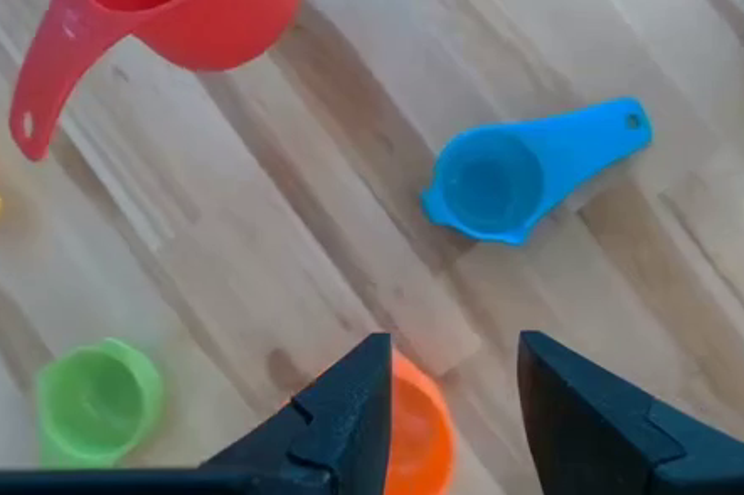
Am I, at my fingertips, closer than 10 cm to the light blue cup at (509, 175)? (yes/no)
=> No
